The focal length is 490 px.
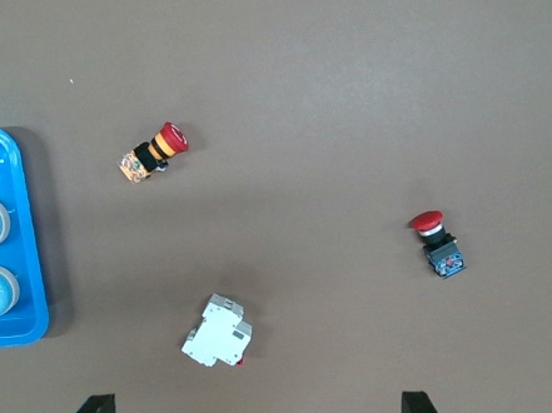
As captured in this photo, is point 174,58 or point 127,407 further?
point 127,407

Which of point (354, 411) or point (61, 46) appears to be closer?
point (61, 46)

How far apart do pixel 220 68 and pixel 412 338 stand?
16.30 inches

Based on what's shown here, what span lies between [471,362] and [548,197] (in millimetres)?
235

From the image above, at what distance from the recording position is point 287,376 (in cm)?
63.0

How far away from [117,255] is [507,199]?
49.0 centimetres

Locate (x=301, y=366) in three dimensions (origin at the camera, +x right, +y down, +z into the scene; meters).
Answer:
(0.033, 0.210, 0.627)

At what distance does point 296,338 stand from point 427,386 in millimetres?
189

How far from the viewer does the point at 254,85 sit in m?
0.57

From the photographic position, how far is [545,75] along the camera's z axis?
0.57 m

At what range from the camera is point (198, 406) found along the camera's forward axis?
0.64 meters

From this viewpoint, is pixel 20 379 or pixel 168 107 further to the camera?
pixel 20 379

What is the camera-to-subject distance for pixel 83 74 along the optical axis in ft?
1.89

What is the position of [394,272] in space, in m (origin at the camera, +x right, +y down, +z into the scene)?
(0.151, 0.083, 0.606)

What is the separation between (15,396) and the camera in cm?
63.8

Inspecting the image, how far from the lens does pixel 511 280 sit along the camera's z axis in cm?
60.5

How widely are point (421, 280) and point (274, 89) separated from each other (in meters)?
0.30

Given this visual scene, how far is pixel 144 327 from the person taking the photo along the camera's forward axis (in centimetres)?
62.1

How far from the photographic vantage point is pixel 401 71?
56.9 centimetres

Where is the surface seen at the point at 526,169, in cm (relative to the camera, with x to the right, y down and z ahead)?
(30.7, -4.5, 58.4)

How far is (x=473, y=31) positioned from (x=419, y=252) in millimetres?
268
